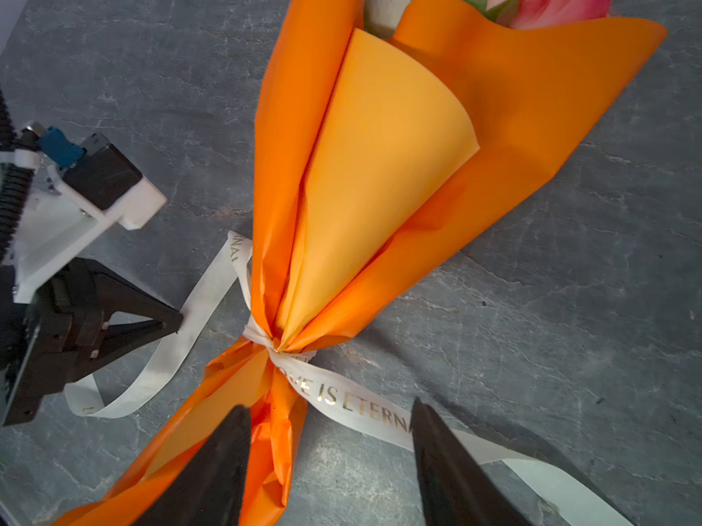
(1) depth from camera for pixel [105, 206]
A rough figure will do. Don't use digits.
Solution: one hundred fifty millimetres
(2) What's the camera depth reading for pixel [419, 458]? A rough figure will do. Don't use digits.
Solution: ninety-two millimetres
(3) depth of pixel [250, 46]
A rough figure will do. Don't use digits.
Solution: two hundred eighty-one millimetres
(4) Which one is more distant from the lens: pixel [487, 225] or pixel [105, 409]?
Solution: pixel [105, 409]
(5) How much is the distance from pixel [419, 458] to pixel [37, 502]? A rough figure will do. Don't use digits.
Solution: four hundred seven millimetres
(6) Checking: how far is pixel [37, 502] from my camera right now? A rough figure will do. Don't use digits.
Solution: two hundred seventy-four millimetres
(7) Depth reading at pixel [393, 240]? A rough figure will do. Don't use digits.
Solution: one hundred eighty-two millimetres
(8) dist pixel [393, 240] to pixel [250, 46]? A rough figure will do. Don't use digits.
Solution: two hundred forty-seven millimetres
